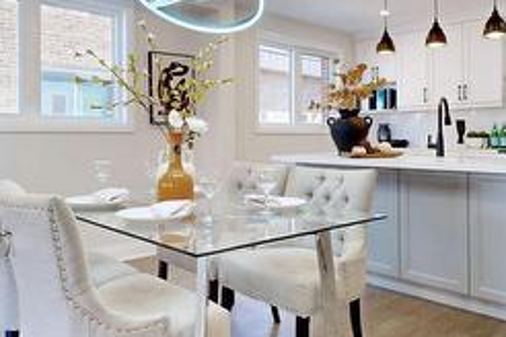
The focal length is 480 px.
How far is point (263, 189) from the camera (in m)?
2.37
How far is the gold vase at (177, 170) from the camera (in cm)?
221.3
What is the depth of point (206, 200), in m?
2.32
